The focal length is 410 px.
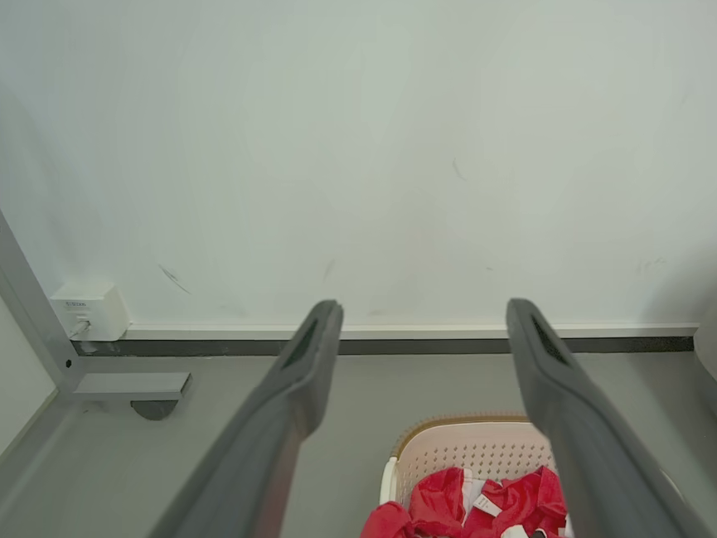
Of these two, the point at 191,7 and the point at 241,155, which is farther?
the point at 241,155

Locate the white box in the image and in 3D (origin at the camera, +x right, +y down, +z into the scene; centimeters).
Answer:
(90, 311), at (-44.5, 7.1, 73.1)

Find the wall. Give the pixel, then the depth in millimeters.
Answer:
(414, 130), 577 millimeters

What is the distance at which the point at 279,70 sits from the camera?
0.554 meters

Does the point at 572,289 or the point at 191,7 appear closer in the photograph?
the point at 191,7

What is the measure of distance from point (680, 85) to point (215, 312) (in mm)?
829

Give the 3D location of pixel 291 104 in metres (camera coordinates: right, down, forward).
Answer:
(-0.090, -0.226, 0.576)

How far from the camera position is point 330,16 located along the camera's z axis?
51.6 centimetres

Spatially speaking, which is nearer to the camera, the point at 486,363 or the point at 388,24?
the point at 388,24

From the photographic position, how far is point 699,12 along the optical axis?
463 millimetres

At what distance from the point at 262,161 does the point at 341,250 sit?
18.3 cm

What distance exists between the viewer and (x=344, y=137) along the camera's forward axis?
59.2 cm

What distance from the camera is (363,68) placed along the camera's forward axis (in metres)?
0.544

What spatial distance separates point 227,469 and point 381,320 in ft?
2.302

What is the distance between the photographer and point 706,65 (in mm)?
491

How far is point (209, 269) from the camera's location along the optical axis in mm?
727

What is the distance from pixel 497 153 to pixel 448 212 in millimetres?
117

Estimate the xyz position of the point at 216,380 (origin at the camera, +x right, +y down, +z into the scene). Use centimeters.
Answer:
(-25.3, 20.3, 76.5)

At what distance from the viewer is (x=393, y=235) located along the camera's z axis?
66.8 cm
